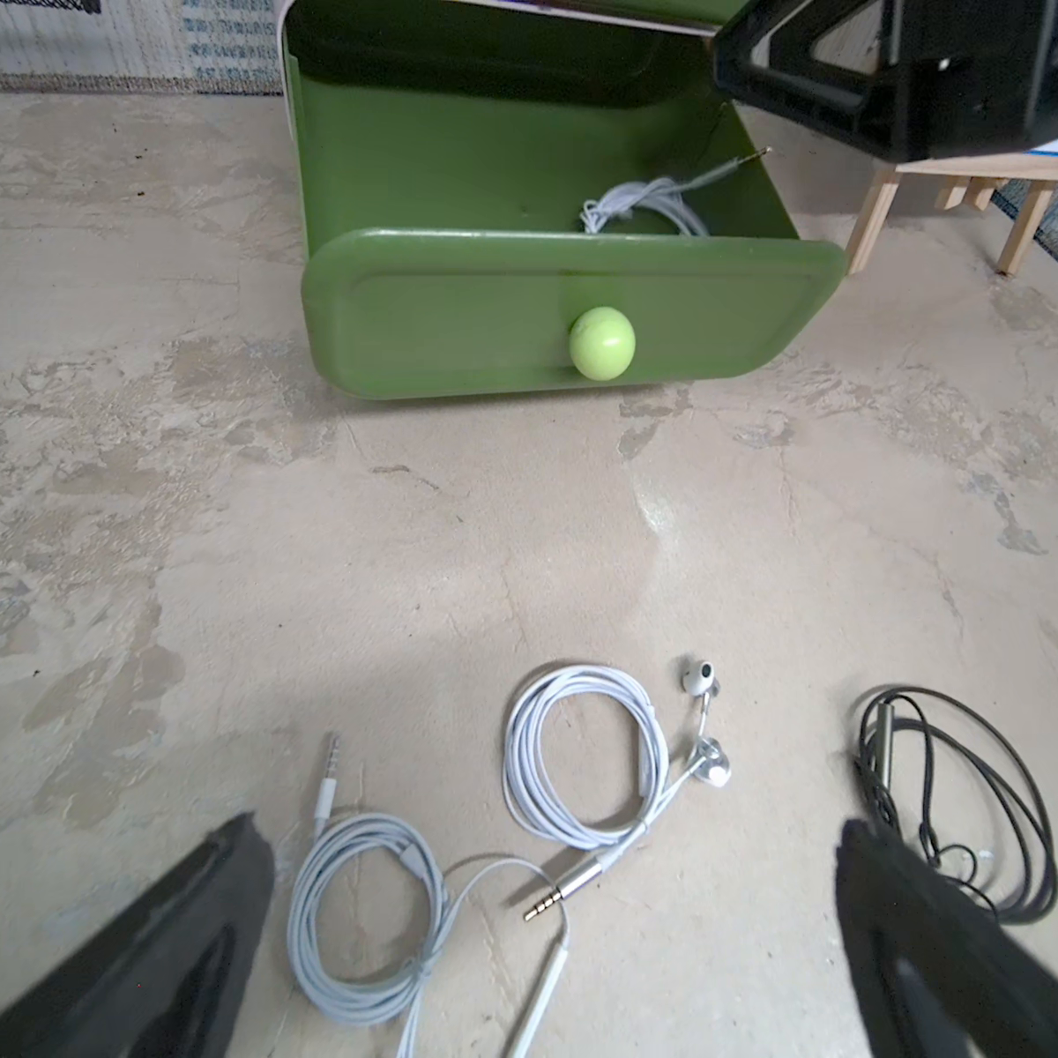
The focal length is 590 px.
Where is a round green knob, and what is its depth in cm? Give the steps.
Position in the image: (599, 339)
Edges: (569, 344), (635, 344)
Size in the image = 635 - 569 = 66 px
Physical size ~ 2.3 cm
Distance from the camera = focal length * physical size / size in the image = 590 * 2.3 / 66 = 20.6 cm
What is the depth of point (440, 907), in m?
0.20
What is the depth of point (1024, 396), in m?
0.43
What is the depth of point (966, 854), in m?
0.25
